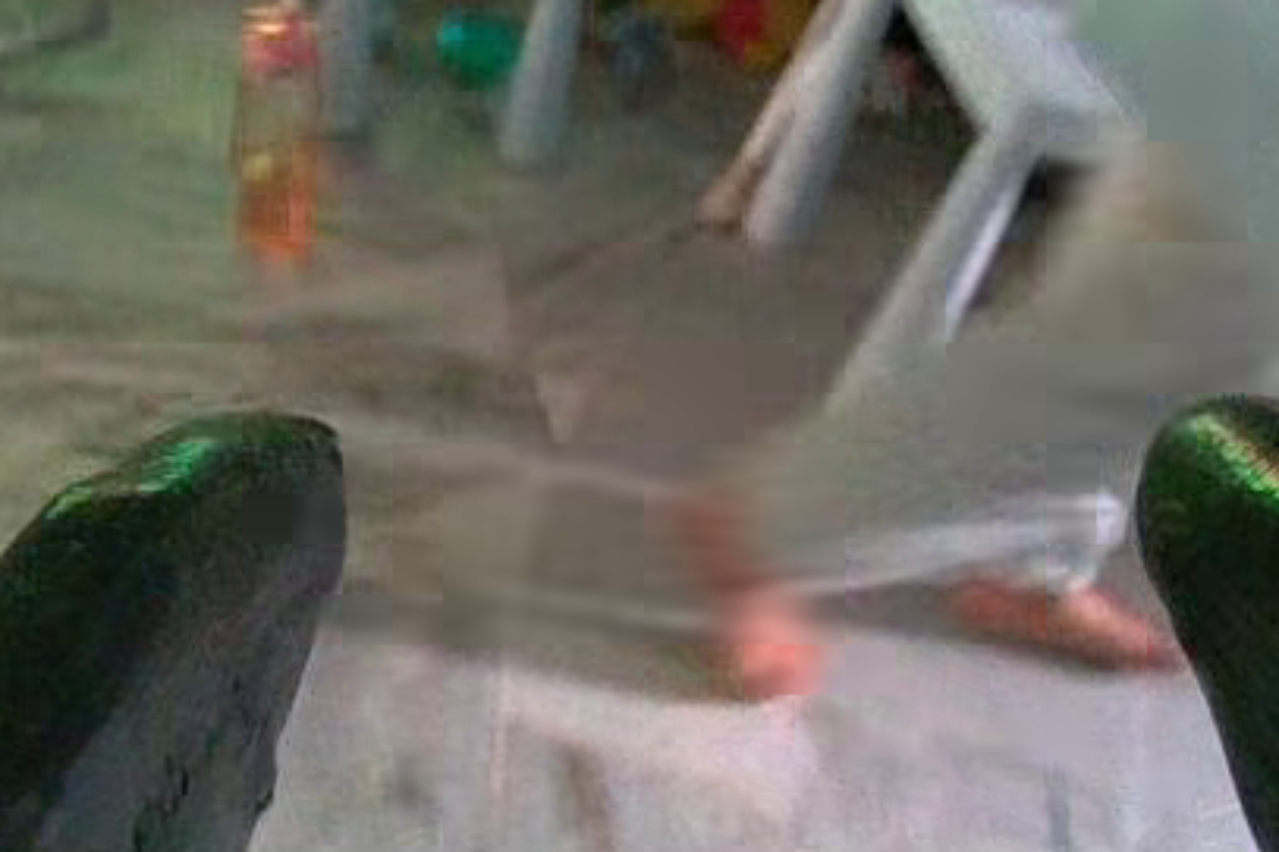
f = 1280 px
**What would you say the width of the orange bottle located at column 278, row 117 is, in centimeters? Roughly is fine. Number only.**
8

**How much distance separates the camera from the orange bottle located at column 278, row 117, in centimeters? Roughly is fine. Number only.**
124

